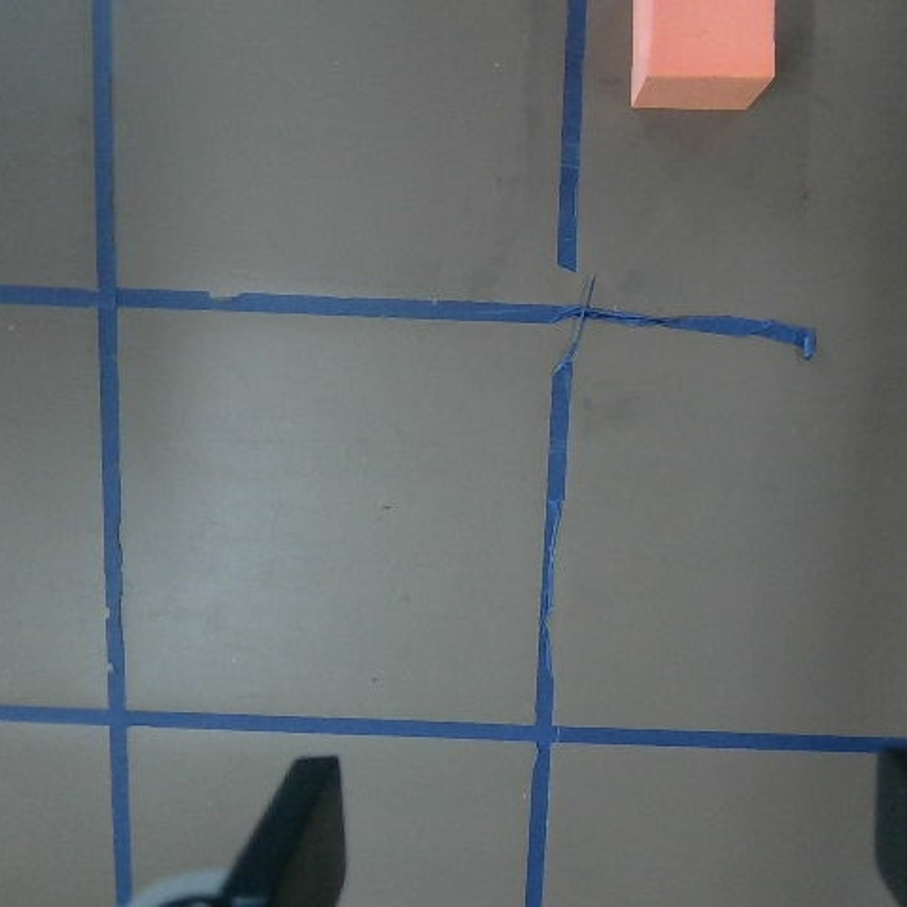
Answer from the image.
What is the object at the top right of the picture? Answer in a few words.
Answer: A salmon-pink block
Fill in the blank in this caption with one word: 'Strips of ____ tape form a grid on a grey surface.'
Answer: blue
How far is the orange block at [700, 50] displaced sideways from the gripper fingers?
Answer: Right 5.8 cm
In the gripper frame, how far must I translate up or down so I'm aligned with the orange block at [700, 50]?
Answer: Up 21.5 cm
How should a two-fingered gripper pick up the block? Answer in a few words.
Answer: Grip it by opposite sides
